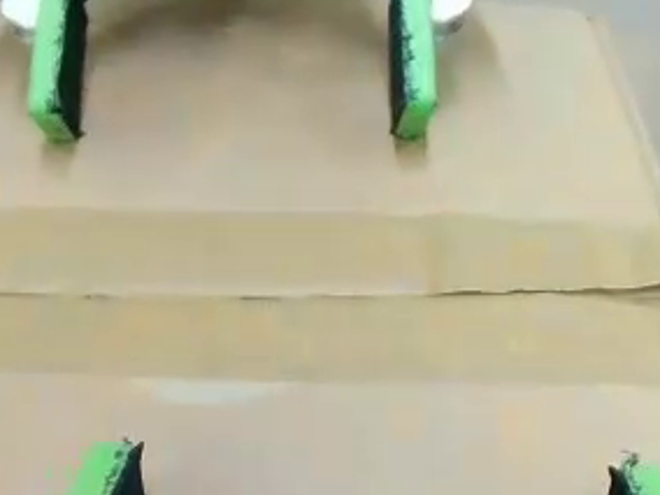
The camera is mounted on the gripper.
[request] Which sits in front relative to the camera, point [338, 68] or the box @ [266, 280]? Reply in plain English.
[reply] Of point [338, 68] and the box @ [266, 280], the shallower in depth is the box @ [266, 280].
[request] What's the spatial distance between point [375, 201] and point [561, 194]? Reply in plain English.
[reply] The estimated distance from point [561, 194] to point [375, 201] is 4.8 centimeters.
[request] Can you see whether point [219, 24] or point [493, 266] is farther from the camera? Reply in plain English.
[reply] Of the two, point [219, 24] and point [493, 266], the farther is point [219, 24].
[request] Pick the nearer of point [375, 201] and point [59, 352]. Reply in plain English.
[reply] When point [375, 201] and point [59, 352] are compared by distance to the camera, the closer is point [59, 352].
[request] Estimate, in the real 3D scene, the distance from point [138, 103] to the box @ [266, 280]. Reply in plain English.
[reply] From point [138, 103] to the box @ [266, 280] it is 7.4 centimeters.
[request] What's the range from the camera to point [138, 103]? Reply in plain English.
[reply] Looking through the camera, point [138, 103] is about 23.1 centimeters away.
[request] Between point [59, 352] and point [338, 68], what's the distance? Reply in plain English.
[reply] Taking depth into account, point [59, 352] and point [338, 68] are 11.7 centimeters apart.
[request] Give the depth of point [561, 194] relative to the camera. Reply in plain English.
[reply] From where the picture was taken, point [561, 194] is about 21.1 centimeters away.
